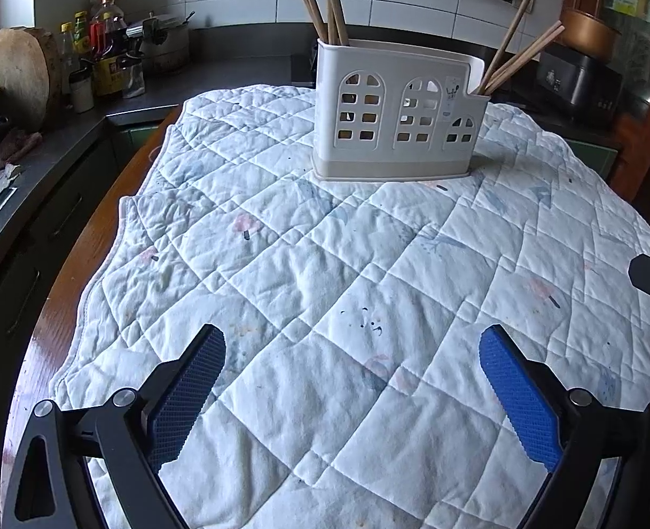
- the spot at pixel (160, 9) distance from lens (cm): 77.6
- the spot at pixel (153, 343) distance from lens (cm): 20.0
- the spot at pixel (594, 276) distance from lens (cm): 25.3
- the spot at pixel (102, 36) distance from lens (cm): 53.7
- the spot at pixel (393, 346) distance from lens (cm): 20.7
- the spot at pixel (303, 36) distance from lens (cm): 91.8
